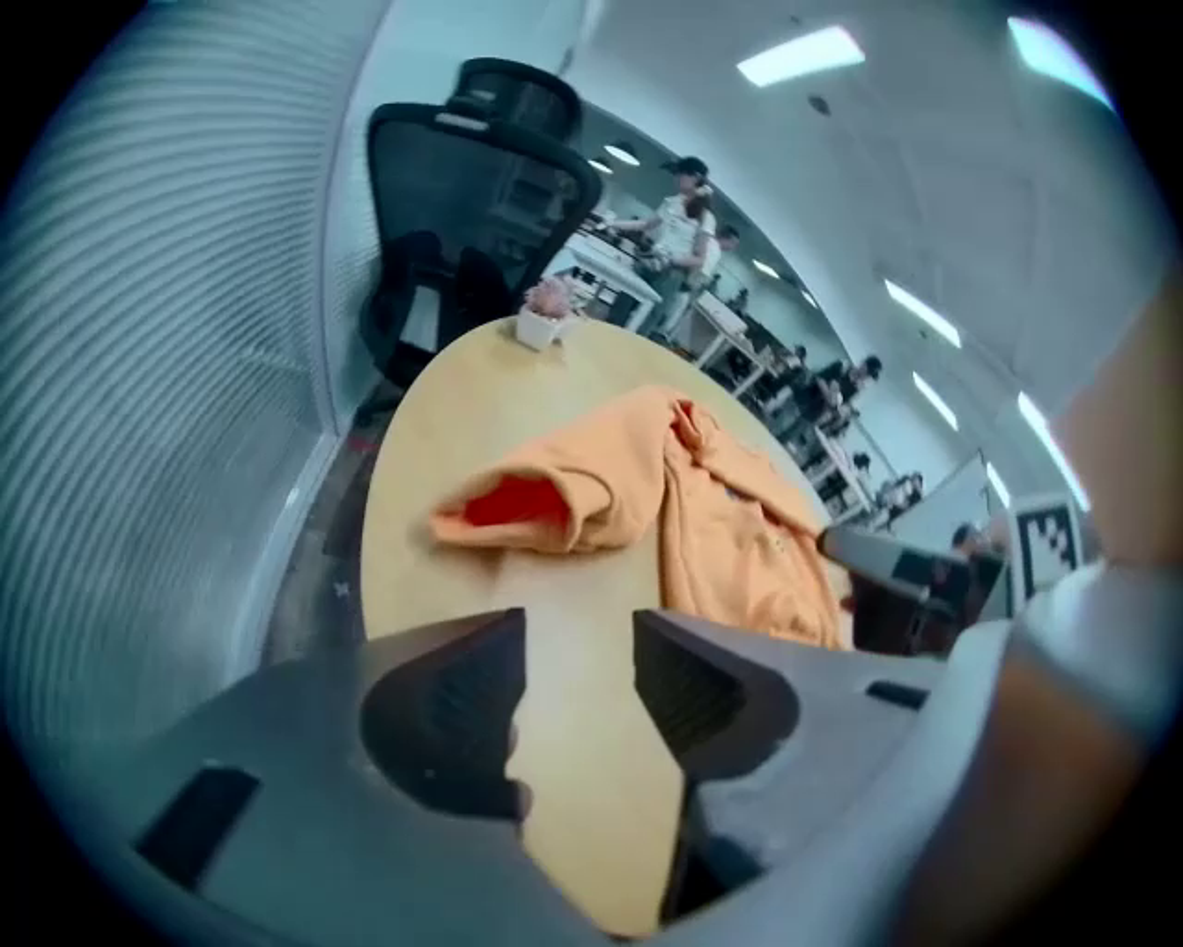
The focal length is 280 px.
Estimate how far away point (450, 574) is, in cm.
14.9
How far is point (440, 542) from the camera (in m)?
0.16
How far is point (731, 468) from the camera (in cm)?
39.0
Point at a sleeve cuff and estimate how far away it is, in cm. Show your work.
Position in the image: (527, 505)
Edges: (517, 546), (525, 470)
Size in the image = sqrt((525 - 517)**2 + (546 - 470)**2) = 76 px
Actual size ~ 4.7 cm
Depth = focal length * actual size / size in the image = 280 * 4.7 / 76 = 17.3 cm
